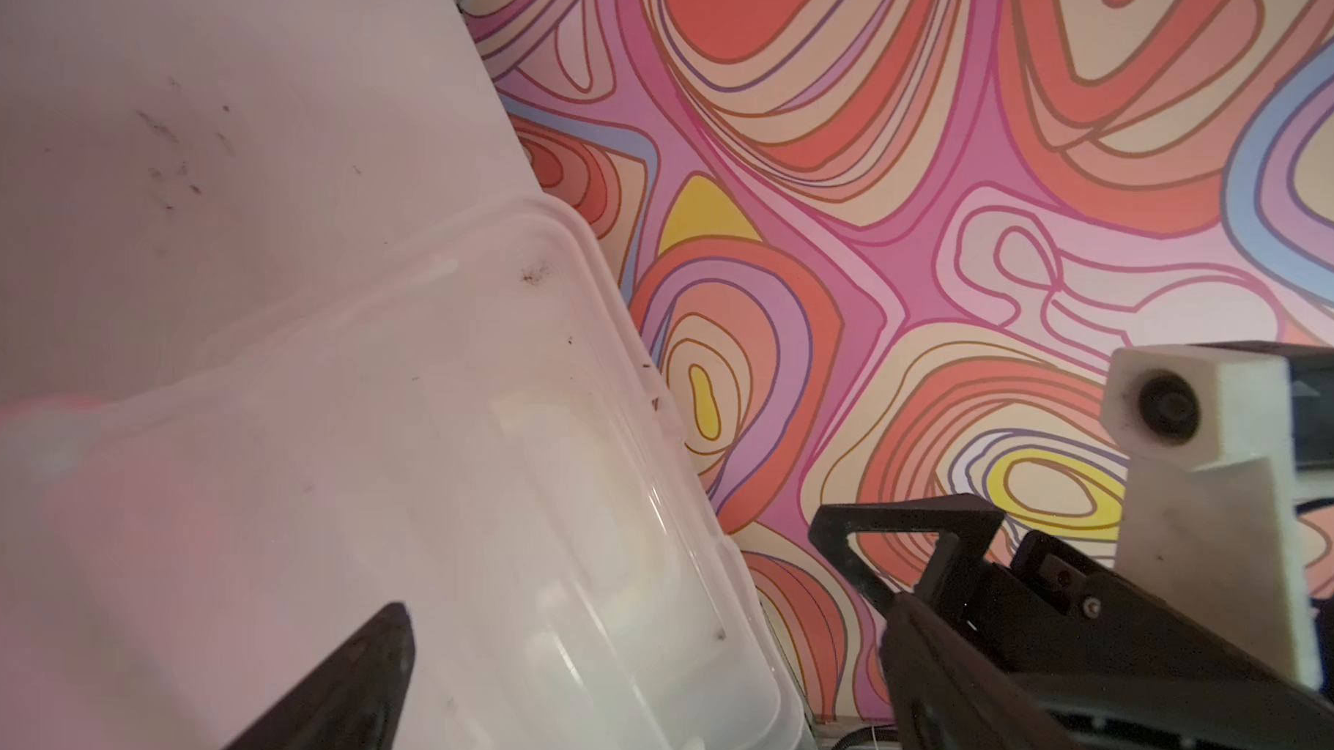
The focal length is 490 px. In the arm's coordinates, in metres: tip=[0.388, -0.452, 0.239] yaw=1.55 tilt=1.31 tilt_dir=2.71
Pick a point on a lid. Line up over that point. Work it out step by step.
Lid: pixel (223, 585)
Where the gripper would land: (172, 688)
Gap right in the image: about 0.002 m
Gap up in the image: about 0.035 m
Image right, in the arm's axes = (cos(yaw), sin(yaw)) = (cos(1.55), sin(1.55)) = (0.021, 1.000)
Image up, in the arm's axes = (-sin(yaw), cos(yaw)) = (-1.000, 0.021)
Move = gap right * image right + gap up * image up = 0.002 * (0.021, 1.000) + 0.035 * (-1.000, 0.021) = (-0.035, 0.003) m
New position = tip + move = (0.388, -0.452) + (-0.035, 0.003) = (0.353, -0.449) m
Distance to move = sqrt((-0.035)^2 + 0.003^2) = 0.035 m
Lined up before the move (within 0.02 m)? 0.035 >= 0.02, so no
